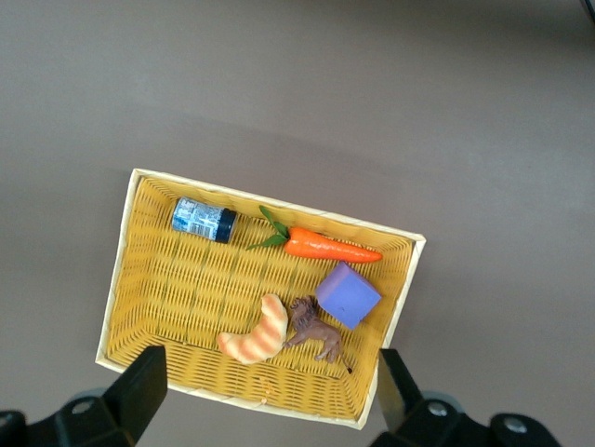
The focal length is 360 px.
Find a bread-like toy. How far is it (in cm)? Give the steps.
Position in the image: (255, 346)
Edges: (232, 357), (285, 311)
Size in the image = sqrt((285 - 232)^2 + (357 - 311)^2) = 70 px
Actual size ≈ 10.3 cm
Depth = focal length * actual size / size in the image = 360 * 10.3 / 70 = 53.0 cm
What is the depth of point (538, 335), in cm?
55.9
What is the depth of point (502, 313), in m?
0.55
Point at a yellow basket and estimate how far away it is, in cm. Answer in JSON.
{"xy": [182, 289], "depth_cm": 53.8}
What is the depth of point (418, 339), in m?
0.56
